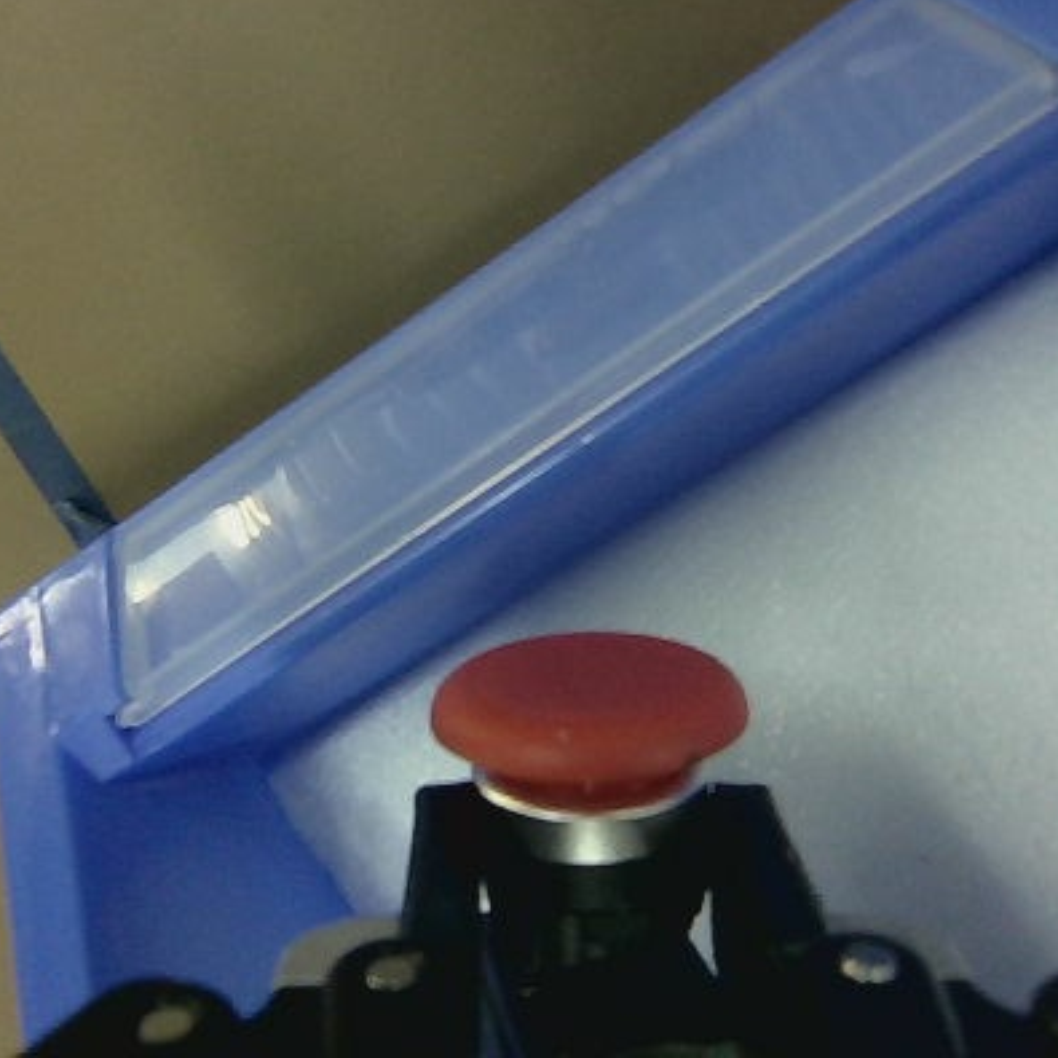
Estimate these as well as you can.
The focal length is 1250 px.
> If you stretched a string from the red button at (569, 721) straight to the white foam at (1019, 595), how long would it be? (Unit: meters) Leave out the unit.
0.105
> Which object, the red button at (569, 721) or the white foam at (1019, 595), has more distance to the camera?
white foam
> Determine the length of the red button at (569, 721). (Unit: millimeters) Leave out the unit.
37
